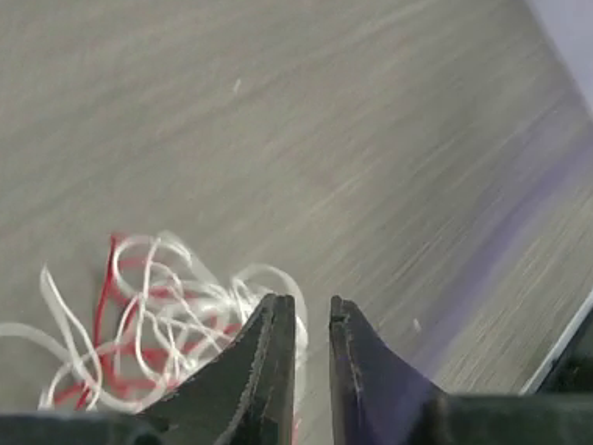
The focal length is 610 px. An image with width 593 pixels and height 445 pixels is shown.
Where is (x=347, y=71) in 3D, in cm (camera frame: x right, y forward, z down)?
(3.6, 43.7, -10.7)

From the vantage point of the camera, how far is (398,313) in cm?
40.0

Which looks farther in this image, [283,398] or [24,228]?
[24,228]

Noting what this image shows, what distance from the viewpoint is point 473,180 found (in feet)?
1.58

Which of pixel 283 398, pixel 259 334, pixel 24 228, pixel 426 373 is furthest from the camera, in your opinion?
pixel 426 373

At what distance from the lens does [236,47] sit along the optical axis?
1.278 feet

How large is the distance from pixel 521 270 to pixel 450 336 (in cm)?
10.5

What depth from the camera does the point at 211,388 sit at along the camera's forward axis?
9.1cm

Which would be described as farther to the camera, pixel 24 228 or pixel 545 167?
pixel 545 167

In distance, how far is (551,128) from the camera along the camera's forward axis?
56.7cm

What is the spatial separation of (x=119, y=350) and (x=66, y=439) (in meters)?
0.28

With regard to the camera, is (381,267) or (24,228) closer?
(24,228)

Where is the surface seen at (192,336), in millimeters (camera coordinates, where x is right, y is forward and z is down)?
(-54, 320, 59)

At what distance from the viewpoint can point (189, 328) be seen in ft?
1.05

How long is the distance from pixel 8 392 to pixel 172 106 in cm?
17.2

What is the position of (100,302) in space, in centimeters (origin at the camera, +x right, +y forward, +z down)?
(-9.4, 29.9, 3.9)

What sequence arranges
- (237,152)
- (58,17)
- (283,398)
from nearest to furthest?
1. (283,398)
2. (58,17)
3. (237,152)

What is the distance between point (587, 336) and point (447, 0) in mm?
309

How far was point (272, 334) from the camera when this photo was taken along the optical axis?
0.383 feet

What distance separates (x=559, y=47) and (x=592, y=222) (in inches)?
7.40

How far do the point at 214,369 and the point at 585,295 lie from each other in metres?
0.50

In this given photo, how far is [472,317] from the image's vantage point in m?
0.44

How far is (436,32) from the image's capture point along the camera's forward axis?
0.51m
